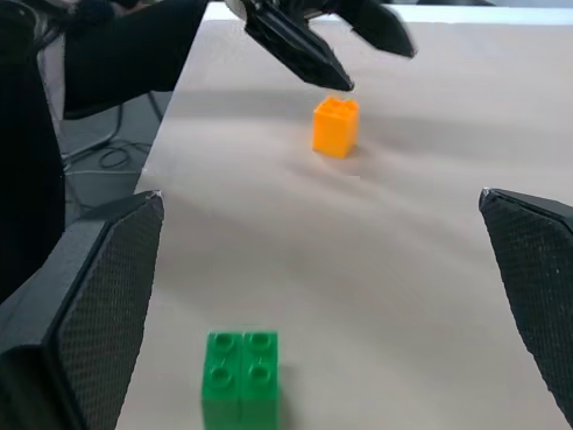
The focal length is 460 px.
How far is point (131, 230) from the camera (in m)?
0.078
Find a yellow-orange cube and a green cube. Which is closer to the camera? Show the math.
Yellow-orange cube: pixel (334, 126), depth ≈ 35.7 cm
Green cube: pixel (234, 378), depth ≈ 17.3 cm
Depths: 17.3 < 35.7
Closer: green cube
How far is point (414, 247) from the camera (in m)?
0.284
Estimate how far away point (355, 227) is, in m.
0.300
